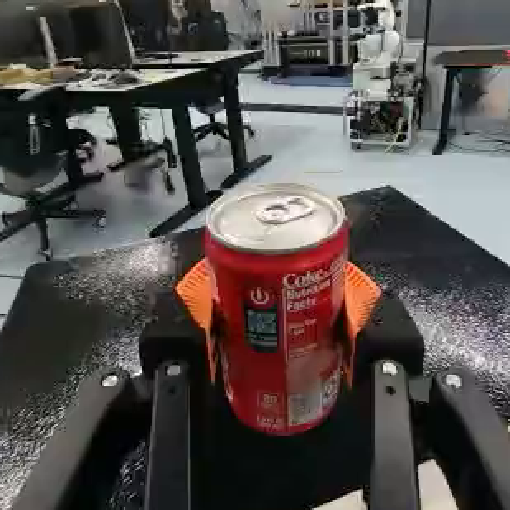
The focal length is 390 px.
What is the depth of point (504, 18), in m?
2.842
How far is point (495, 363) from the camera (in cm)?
28.3
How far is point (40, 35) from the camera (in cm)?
241.5
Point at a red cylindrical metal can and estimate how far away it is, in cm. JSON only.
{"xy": [279, 352], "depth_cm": 16.0}
